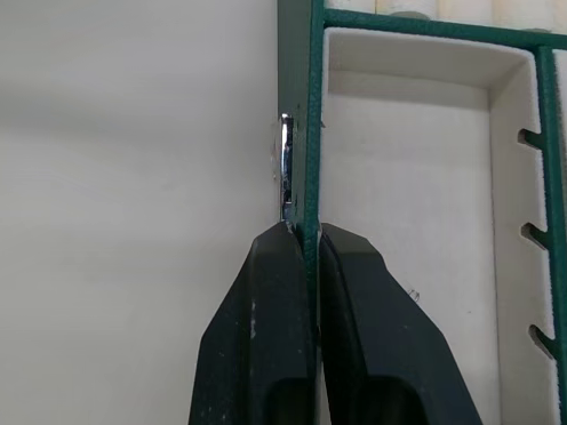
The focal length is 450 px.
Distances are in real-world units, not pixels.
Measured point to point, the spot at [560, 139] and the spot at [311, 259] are 77 millimetres apart.
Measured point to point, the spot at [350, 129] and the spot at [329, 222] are 28 millimetres apart.
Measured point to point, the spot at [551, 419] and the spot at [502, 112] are 80 millimetres apart.
